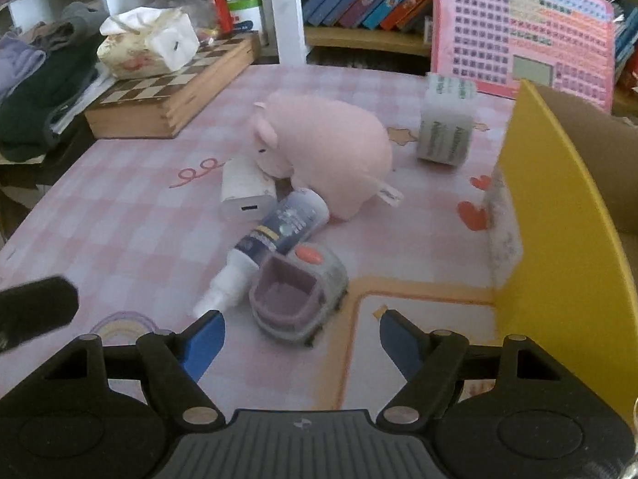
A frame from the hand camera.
Return the name of the smaller real object: the white charger block at (248,191) or the pink plush pig at (333,147). The white charger block
Image-space vertical direction needed to move the pink plush pig at (333,147) onto the orange button at (305,253): up or down? Down
the spot where the pink plush pig at (333,147) is: what camera-relative move (left/right, up/down, forward/back) gets the white charger block at (248,191) there? Right: 2.4 in, up: 1.0 in, back: 1.3 in
